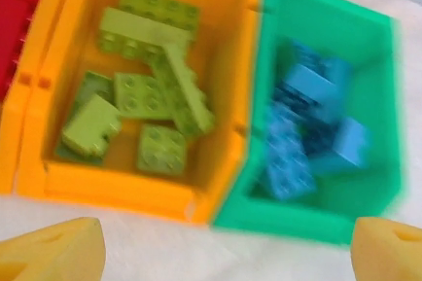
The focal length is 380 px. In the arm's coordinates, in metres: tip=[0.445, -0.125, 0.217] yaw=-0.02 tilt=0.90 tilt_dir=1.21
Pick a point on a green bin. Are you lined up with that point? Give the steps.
Green bin: pixel (290, 225)
Going straight down, the gripper lands at: (117, 243)
Offset right in the picture ≈ 0.112 m
Offset up in the picture ≈ 0.011 m
Picture right, in the arm's axes = (cos(yaw), sin(yaw)) = (cos(-0.02), sin(-0.02)) = (1.000, -0.020)
Picture up, in the arm's axes = (-sin(yaw), cos(yaw)) = (0.020, 1.000)
Move = offset right × picture right + offset up × picture up = 0.112 × (1.000, -0.020) + 0.011 × (0.020, 1.000) = (0.112, 0.009) m
Target = tip + move = (0.445, -0.125) + (0.112, 0.009) = (0.557, -0.116) m
Distance to move = √(0.112² + 0.009²) = 0.112 m
Lined up (within 0.02 m)? 0.112 ≥ 0.02, so no
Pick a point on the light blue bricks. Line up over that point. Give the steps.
Light blue bricks: pixel (309, 131)
Going straight down, the gripper lands at: (117, 243)
Offset right in the picture ≈ 0.141 m
Offset up in the picture ≈ 0.085 m
Picture right, in the arm's axes = (cos(yaw), sin(yaw)) = (cos(-0.02), sin(-0.02)) = (1.000, -0.020)
Picture up, in the arm's axes = (-sin(yaw), cos(yaw)) = (0.020, 1.000)
Move = offset right × picture right + offset up × picture up = 0.141 × (1.000, -0.020) + 0.085 × (0.020, 1.000) = (0.143, 0.082) m
Target = tip + move = (0.445, -0.125) + (0.143, 0.082) = (0.588, -0.043) m
Distance to move = √(0.143² + 0.082²) = 0.165 m
Lined up before moving (within 0.02 m)? 0.165 ≥ 0.02, so no
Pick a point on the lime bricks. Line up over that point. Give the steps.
Lime bricks: pixel (148, 98)
Going straight down, the gripper lands at: (117, 243)
Offset right in the picture ≈ 0.009 m
Offset up in the picture ≈ 0.096 m
Picture right, in the arm's axes = (cos(yaw), sin(yaw)) = (cos(-0.02), sin(-0.02)) = (1.000, -0.020)
Picture up, in the arm's axes = (-sin(yaw), cos(yaw)) = (0.020, 1.000)
Move = offset right × picture right + offset up × picture up = 0.009 × (1.000, -0.020) + 0.096 × (0.020, 1.000) = (0.011, 0.096) m
Target = tip + move = (0.445, -0.125) + (0.011, 0.096) = (0.456, -0.029) m
Distance to move = √(0.011² + 0.096²) = 0.097 m
Lined up before moving (within 0.02 m)? 0.097 ≥ 0.02, so no
